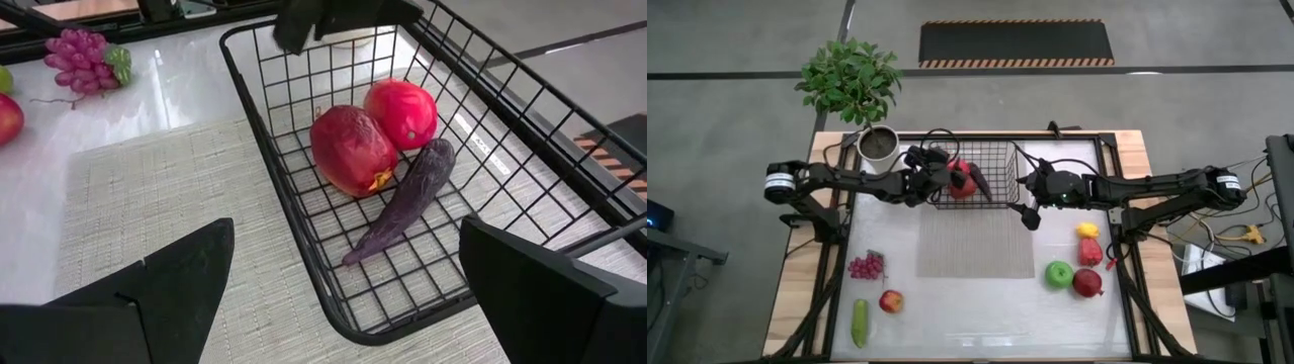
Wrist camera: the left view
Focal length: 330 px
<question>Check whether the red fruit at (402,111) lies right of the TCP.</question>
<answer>yes</answer>
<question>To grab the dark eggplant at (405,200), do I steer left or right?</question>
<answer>right</answer>
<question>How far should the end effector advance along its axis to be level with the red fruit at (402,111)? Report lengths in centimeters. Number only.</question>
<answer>22.0</answer>
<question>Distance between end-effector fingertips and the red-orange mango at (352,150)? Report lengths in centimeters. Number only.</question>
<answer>18.9</answer>
